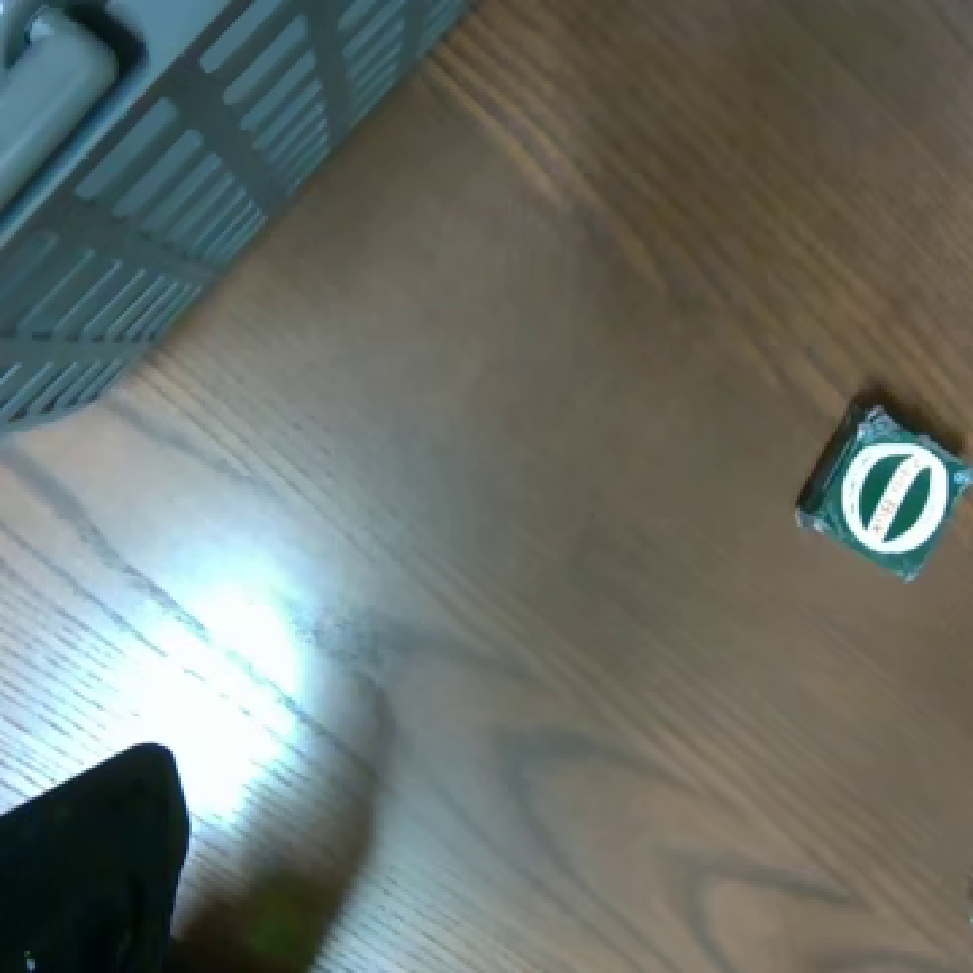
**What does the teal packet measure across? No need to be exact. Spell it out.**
Seven centimetres.

